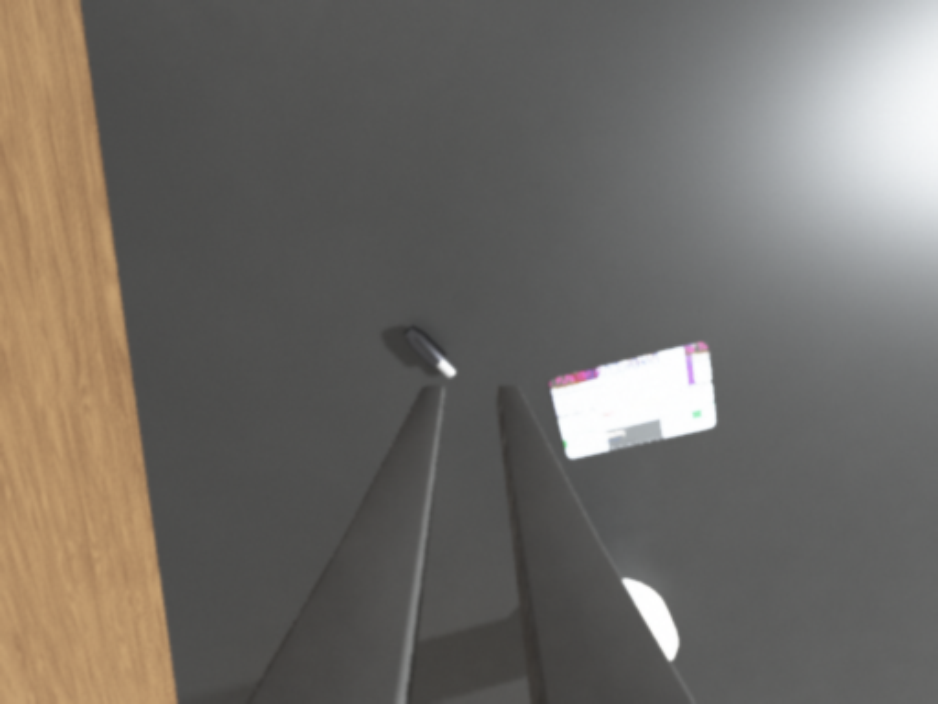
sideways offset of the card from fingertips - 93 mm right.
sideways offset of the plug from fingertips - 22 mm left.
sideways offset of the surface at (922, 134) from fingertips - 205 mm right.
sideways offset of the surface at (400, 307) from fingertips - 37 mm left.
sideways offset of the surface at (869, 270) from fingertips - 201 mm right.
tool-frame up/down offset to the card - 63 mm down.
